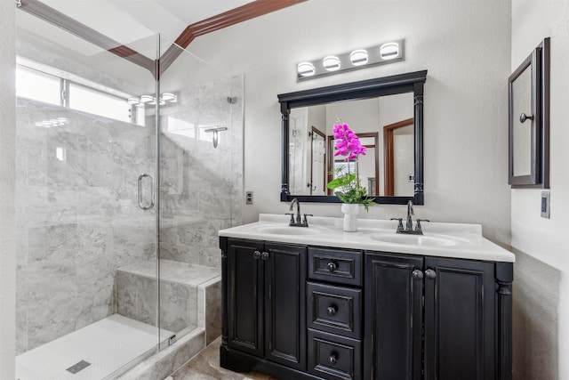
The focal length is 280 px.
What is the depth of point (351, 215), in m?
1.78
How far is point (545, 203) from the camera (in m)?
1.20
